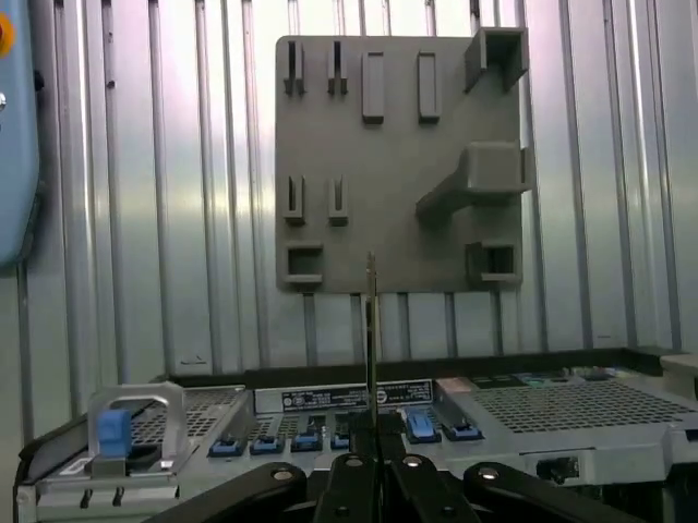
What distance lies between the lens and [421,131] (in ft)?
1.188

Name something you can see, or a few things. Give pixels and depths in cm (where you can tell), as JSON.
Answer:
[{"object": "tray", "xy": [393, 163], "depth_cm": 36.1}, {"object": "stick", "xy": [371, 328]}]

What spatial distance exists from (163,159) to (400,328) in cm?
24.7

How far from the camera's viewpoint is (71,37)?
366 mm

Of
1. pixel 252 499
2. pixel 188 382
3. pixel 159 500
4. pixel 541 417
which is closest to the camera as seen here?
pixel 252 499

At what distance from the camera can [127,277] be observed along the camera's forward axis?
1.180 ft

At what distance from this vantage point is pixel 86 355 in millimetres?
356

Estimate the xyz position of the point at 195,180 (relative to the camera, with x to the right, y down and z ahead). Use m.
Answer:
(-0.130, -0.073, 0.364)

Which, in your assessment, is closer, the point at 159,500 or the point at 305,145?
the point at 159,500

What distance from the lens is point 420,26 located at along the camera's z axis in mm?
374

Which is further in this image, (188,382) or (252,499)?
(188,382)

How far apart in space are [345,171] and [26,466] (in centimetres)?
27.7

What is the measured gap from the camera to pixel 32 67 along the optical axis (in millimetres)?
330

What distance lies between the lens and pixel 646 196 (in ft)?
1.227

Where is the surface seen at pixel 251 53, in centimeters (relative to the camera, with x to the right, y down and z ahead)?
(-8.4, -18.4, 37.0)

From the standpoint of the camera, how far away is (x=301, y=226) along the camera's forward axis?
1.172 ft

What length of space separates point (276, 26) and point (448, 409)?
0.342 m

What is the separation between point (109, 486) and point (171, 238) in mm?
214
